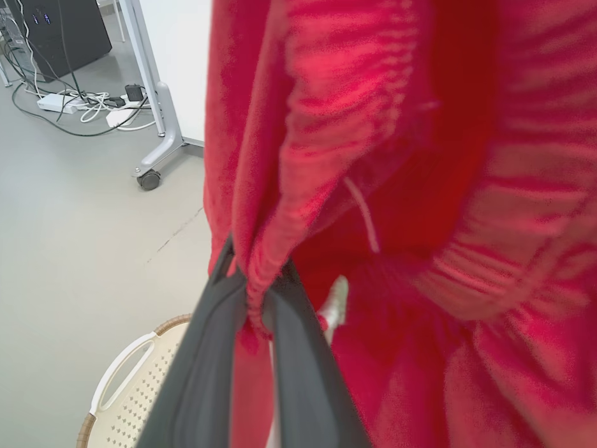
the point at (x=19, y=242) observed depth (metres) = 0.713
3D dist the basket at pixel (x=131, y=394) to the point at (x=114, y=39) (metres) = 2.449
the basket at pixel (x=131, y=394) camera distance (metres) = 0.398
the point at (x=156, y=124) depth estimate (metres) = 1.139
true distance the point at (x=53, y=100) to the point at (x=100, y=330) (metres) = 1.268
